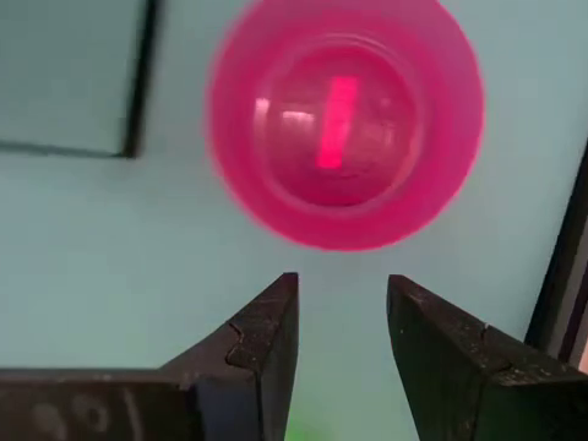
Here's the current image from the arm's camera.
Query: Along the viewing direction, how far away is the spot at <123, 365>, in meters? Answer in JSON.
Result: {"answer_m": 0.247}
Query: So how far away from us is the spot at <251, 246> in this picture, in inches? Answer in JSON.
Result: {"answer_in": 9.3}
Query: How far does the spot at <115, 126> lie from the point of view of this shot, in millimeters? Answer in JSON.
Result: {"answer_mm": 232}
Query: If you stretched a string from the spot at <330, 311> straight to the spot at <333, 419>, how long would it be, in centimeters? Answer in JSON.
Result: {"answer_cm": 6.9}
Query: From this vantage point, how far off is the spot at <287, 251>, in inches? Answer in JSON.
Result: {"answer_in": 9.3}
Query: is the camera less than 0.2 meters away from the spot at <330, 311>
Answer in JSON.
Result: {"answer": false}
